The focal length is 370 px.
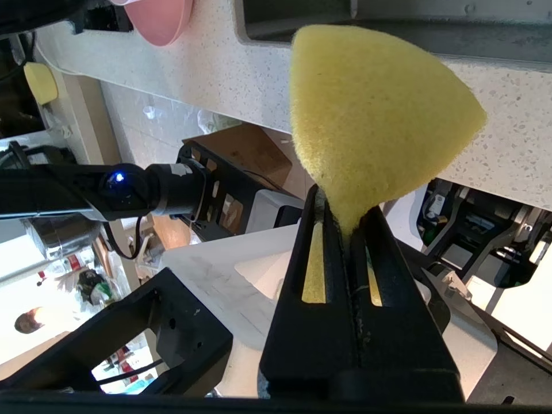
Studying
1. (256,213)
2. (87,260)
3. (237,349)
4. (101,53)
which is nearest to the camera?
(237,349)

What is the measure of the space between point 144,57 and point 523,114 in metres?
0.598

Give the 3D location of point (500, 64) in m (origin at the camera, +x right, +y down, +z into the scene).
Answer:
(0.166, -0.105, 0.261)

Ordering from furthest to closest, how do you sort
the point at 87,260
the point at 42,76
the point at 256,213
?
1. the point at 87,260
2. the point at 42,76
3. the point at 256,213

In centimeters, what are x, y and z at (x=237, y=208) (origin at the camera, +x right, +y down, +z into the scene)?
(-6.1, 0.2, 60.5)

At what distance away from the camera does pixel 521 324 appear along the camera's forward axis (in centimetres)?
95.3

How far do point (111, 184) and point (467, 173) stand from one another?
450 millimetres

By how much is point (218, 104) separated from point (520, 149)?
0.397 meters

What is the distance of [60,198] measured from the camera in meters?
0.484

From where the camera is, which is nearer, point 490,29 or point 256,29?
point 490,29

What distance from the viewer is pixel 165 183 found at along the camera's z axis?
600 mm

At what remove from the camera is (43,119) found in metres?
1.279

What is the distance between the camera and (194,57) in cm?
54.6

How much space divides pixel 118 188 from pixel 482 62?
0.471m

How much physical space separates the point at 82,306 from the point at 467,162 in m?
1.894

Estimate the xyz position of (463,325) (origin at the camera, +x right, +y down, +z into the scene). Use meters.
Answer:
(0.190, 0.121, 0.362)

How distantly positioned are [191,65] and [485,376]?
542 millimetres

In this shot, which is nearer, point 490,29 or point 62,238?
point 490,29

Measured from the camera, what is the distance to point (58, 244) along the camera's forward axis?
1223 mm

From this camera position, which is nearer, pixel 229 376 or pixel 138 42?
pixel 229 376

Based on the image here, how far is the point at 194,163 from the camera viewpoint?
65.8 centimetres

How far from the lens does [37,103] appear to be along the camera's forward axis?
1270mm

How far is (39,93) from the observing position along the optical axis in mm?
1132
